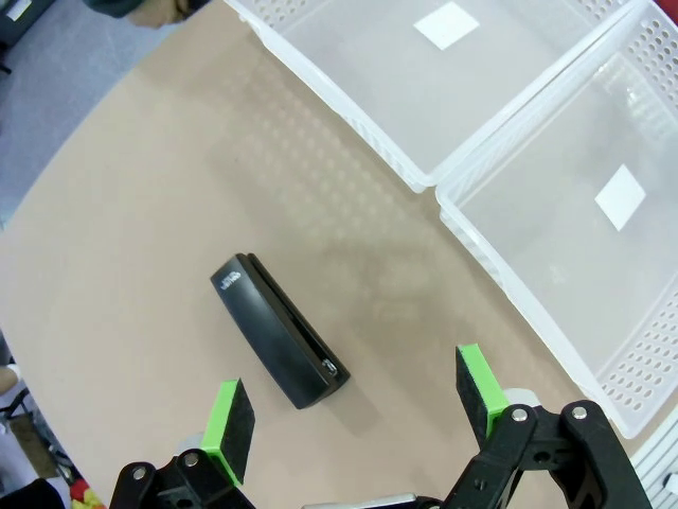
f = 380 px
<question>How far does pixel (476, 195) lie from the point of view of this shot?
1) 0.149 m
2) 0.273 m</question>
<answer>2</answer>
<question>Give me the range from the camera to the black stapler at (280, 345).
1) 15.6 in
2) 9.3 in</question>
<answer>2</answer>
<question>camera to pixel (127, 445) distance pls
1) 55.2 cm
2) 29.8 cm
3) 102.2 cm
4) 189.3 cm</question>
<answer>2</answer>
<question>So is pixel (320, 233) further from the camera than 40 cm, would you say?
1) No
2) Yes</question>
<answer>1</answer>
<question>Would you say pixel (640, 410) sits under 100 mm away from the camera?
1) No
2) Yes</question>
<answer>1</answer>
